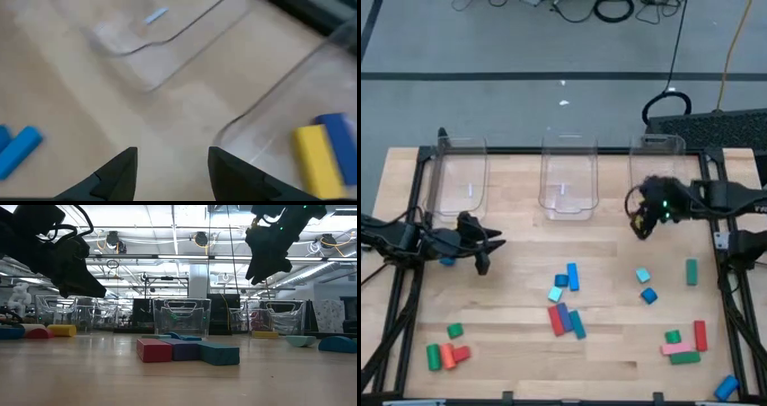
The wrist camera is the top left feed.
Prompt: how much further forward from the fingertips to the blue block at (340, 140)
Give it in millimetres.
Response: about 101 millimetres

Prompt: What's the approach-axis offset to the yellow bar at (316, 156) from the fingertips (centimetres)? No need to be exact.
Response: about 9 centimetres

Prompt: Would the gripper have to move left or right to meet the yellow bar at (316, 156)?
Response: right

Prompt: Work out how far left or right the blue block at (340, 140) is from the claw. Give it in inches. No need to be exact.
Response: 7 inches to the right

